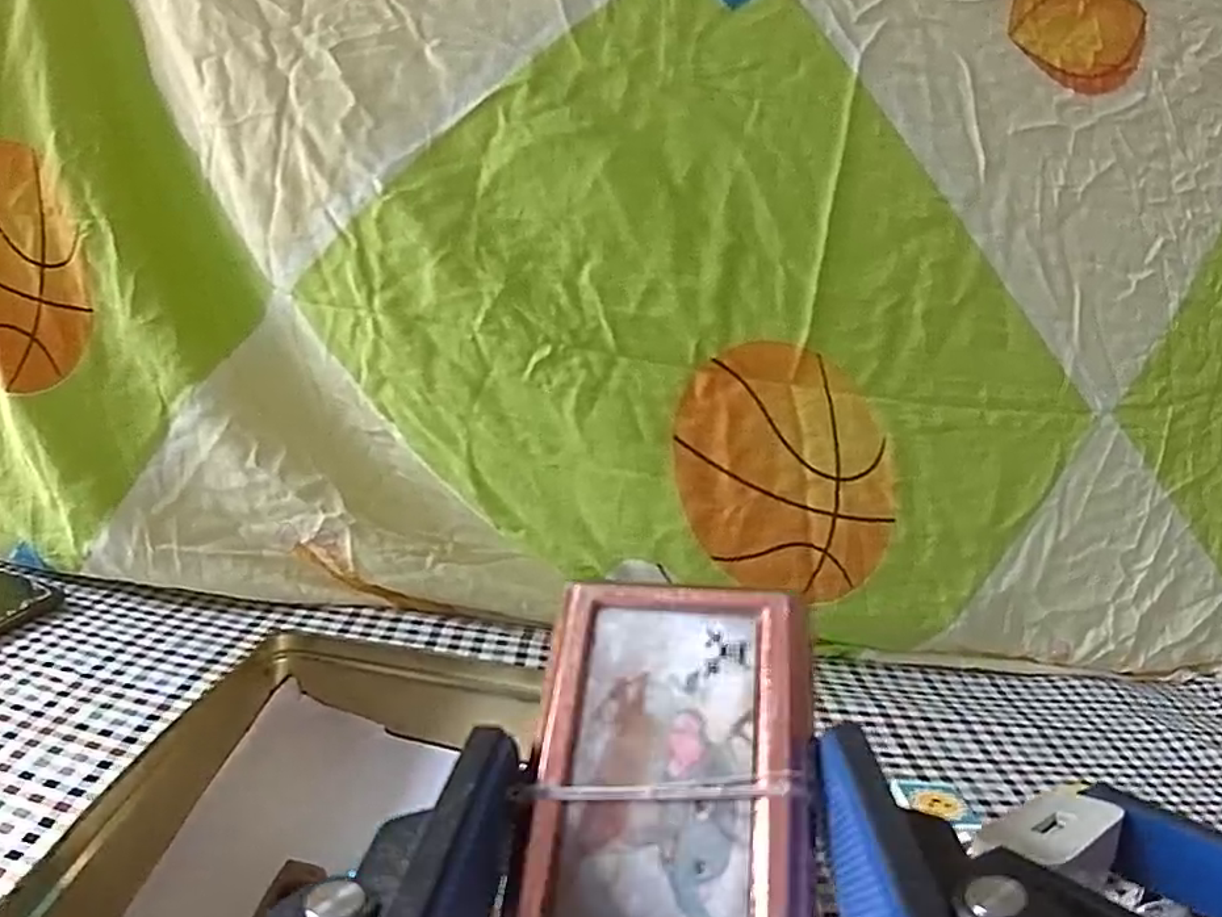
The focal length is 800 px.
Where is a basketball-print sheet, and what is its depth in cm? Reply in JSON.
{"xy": [486, 126], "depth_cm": 40.1}
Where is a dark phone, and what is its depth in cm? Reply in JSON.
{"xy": [4, 607], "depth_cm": 35.6}
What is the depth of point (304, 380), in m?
0.442
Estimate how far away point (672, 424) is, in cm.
46.6
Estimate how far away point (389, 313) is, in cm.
42.6
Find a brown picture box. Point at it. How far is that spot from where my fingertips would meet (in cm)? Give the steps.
Where the fingertips would meet: at (662, 751), depth ≈ 13.1 cm
Brown picture box: at (661, 869), depth ≈ 10.1 cm
Forward = object depth - fingertip depth = 10.1 - 13.1 = -3.0 cm
Right of the fingertips ≈ 0.0 cm
Down from the fingertips ≈ 0.9 cm
Total distance = sqrt(forward^2 + right^2 + down^2) = sqrt((-3.0)^2 + 0.0^2 + 0.9^2) = 3.1 cm
